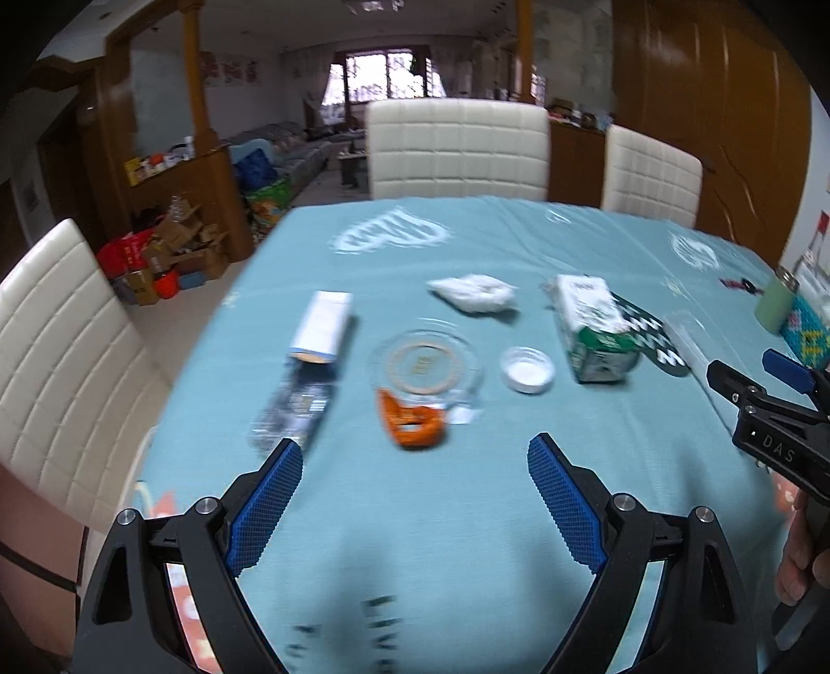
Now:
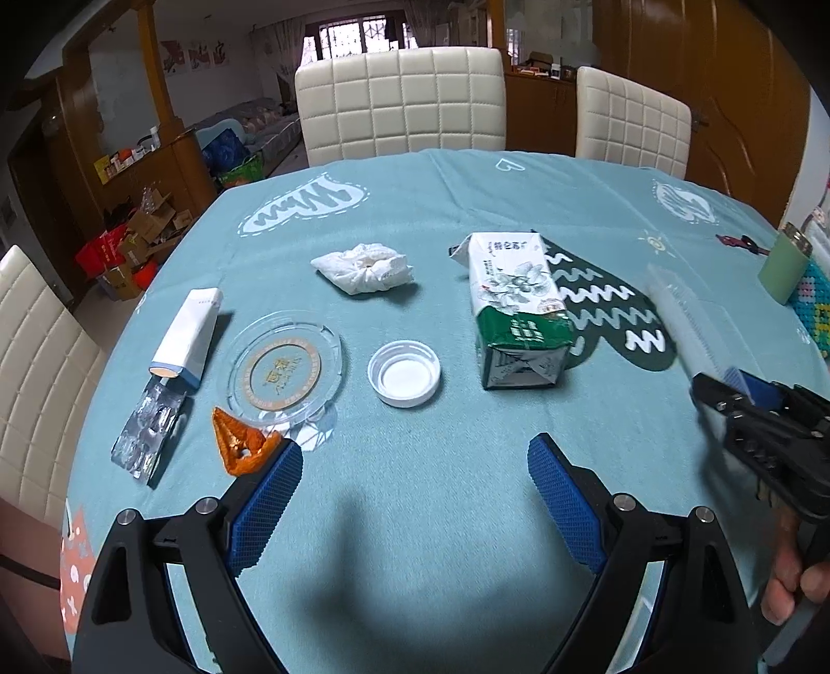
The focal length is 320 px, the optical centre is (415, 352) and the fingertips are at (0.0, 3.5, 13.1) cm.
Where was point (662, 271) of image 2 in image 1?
[679, 310]
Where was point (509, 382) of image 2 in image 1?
[594, 378]
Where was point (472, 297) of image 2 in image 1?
[567, 320]
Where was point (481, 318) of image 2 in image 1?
[582, 332]
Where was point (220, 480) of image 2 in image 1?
[385, 451]
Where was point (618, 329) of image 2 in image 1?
[652, 348]
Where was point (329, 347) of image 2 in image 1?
[461, 350]
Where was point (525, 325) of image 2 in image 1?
[608, 339]
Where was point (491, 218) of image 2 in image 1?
[557, 263]
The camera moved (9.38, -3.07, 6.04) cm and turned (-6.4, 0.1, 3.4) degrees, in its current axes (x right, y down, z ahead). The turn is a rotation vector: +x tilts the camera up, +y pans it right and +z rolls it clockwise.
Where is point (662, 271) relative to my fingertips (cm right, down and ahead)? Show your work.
Same point in image 1: (679, 310)
Lens distortion: too large to triangulate
Depth ≈ 20.6 cm
Right of the camera ≈ 21.1 cm
Down from the camera ≈ -6.9 cm
Offset = (right, down, depth) - fingertips = (21.1, -6.9, 20.6) - (0.0, 3.5, 13.1) = (21.1, -10.4, 7.5) cm
Is that point where the fingertips would close? no
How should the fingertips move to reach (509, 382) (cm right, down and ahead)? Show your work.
Same point in image 1: (594, 378)
Lens distortion: too large to triangulate
Depth ≈ 17.2 cm
Right of the camera ≈ 5.2 cm
Down from the camera ≈ 1.7 cm
Offset = (right, down, depth) - fingertips = (5.2, 1.7, 17.2) - (0.0, 3.5, 13.1) = (5.2, -1.8, 4.1) cm
Is that point where the fingertips would close? no
